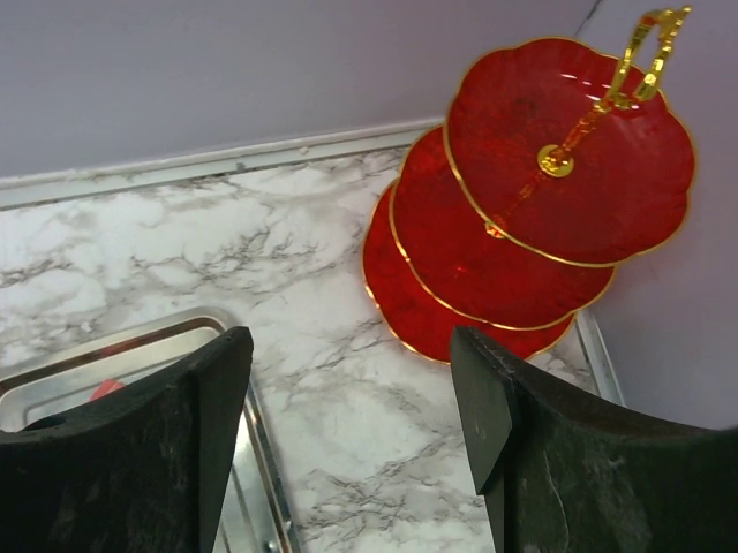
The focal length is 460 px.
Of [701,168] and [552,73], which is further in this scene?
[701,168]

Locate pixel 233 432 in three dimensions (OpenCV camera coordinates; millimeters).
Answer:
(-39, 43, 127)

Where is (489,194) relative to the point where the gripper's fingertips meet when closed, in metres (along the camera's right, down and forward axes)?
(0.076, -0.068, 0.116)

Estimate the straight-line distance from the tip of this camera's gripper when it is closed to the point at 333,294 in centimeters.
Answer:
34.3

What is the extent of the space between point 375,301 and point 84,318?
29.9 cm

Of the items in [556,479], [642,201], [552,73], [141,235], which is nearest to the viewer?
[556,479]

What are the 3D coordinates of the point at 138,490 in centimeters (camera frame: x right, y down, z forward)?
(-3.9, 3.5, 7.5)

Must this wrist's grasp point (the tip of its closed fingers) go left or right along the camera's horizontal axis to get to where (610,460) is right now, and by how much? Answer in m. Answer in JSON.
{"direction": "right", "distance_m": 0.035}

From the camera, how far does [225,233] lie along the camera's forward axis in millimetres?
498

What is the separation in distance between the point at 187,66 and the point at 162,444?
1.337 ft

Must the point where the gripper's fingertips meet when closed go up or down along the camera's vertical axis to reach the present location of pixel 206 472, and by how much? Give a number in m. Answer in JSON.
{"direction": "down", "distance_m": 0.027}

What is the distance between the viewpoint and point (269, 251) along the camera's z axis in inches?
19.57

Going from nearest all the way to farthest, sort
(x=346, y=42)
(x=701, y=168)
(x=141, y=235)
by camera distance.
(x=701, y=168) < (x=346, y=42) < (x=141, y=235)

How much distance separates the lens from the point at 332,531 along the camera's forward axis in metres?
0.430

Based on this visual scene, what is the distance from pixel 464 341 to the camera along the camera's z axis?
13.1 centimetres

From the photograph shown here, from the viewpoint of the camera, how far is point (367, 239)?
0.477 meters

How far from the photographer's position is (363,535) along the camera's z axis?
0.431 metres

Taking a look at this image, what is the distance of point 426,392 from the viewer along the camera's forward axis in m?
0.471

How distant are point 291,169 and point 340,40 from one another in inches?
6.26

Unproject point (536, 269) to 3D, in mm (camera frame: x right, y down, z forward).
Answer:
(137, -8, 374)

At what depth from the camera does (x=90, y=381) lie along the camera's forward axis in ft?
1.465

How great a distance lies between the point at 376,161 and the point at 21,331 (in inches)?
16.39

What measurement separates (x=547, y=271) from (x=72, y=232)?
48.2cm

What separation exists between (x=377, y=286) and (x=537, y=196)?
0.216 meters

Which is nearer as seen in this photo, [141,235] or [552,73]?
[552,73]

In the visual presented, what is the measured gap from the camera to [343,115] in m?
0.522
